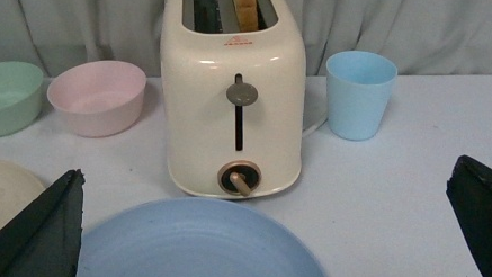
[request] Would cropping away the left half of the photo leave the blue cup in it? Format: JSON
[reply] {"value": "yes"}
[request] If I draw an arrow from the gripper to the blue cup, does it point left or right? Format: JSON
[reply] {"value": "right"}
